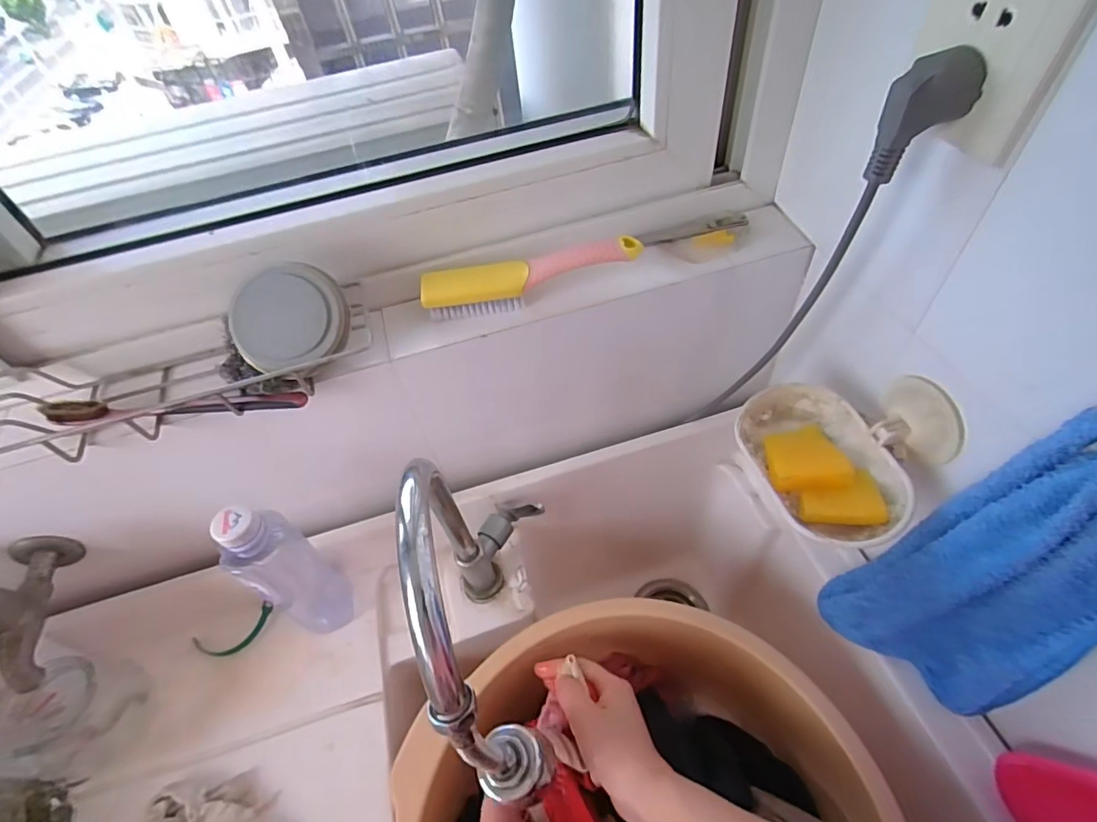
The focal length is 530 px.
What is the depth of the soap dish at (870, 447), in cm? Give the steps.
Edge pixels: (734, 435), (965, 435)
Physical size across the view ≈ 17.4 cm
Size in the image = 965 − 734 = 231 px
Distance from the camera = focal length × physical size / size in the image = 530 × 17.4 / 231 = 39.9 cm
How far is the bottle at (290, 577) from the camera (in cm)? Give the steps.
Edge pixels: (216, 513), (352, 620)
Physical size across the view ≈ 15.1 cm
Size in the image = √((352 − 216)² + (620 − 513)²) = 173 px
Distance from the camera = focal length × physical size / size in the image = 530 × 15.1 / 173 = 46.3 cm
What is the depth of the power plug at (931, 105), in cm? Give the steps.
Edge pixels: (863, 174), (986, 67)
Physical size across the view ≈ 9.4 cm
Size in the image = √((986 − 863)² + (174 − 67)²) = 163 px
Distance from the camera = focal length × physical size / size in the image = 530 × 9.4 / 163 = 30.6 cm
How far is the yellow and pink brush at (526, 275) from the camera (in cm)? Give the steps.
Edge pixels: (420, 299), (637, 258)
Physical size across the view ≈ 18.1 cm
Size in the image = √((637 − 420)² + (299 − 258)²) = 221 px
Distance from the camera = focal length × physical size / size in the image = 530 × 18.1 / 221 = 43.4 cm
